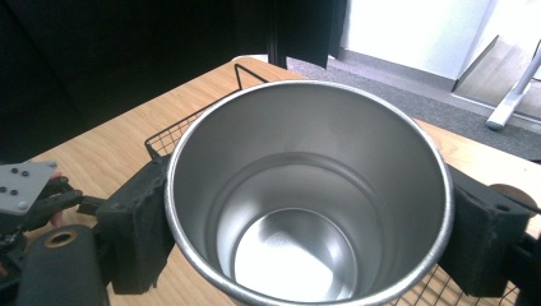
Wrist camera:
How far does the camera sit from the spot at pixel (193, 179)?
8.8 centimetres.
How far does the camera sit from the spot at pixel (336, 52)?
206.2 centimetres.
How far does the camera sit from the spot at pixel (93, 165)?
41.3 centimetres.
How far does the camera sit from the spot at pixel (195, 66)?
142.5 centimetres.
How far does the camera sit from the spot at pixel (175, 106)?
51.3 centimetres.
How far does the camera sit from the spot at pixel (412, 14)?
162.1 centimetres.
